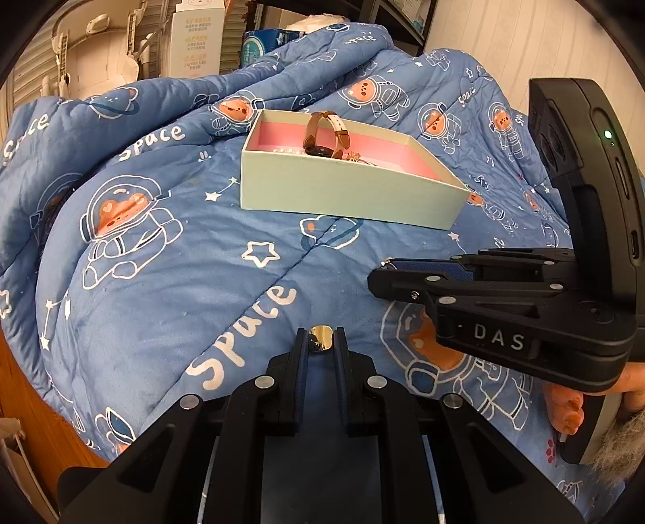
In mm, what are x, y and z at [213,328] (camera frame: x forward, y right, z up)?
(109, -52, -28)

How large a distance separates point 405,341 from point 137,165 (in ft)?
0.820

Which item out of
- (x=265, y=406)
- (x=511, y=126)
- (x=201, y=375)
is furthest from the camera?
(x=511, y=126)

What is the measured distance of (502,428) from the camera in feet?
0.298

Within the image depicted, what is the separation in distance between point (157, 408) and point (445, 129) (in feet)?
1.665

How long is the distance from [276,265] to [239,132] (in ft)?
0.721

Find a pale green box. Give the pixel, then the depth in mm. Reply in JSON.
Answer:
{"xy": [343, 193], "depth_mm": 181}

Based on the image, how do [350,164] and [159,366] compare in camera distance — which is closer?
[159,366]

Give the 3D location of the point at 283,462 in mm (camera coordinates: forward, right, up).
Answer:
(75, -15, -75)

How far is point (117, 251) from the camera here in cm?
11.6

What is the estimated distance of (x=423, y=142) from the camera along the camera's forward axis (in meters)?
0.357

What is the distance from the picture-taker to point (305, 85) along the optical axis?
11.04 inches

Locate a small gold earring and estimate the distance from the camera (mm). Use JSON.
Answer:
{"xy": [321, 338], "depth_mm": 119}

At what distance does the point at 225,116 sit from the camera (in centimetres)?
23.5

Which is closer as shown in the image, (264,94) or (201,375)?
(201,375)

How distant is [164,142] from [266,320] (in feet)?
0.695

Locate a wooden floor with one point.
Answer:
(44, 423)

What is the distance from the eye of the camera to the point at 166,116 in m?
0.193

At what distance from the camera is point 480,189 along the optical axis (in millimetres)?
336

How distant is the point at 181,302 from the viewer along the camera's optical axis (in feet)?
0.368

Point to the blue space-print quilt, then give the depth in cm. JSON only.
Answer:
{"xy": [181, 262], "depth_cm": 12.7}
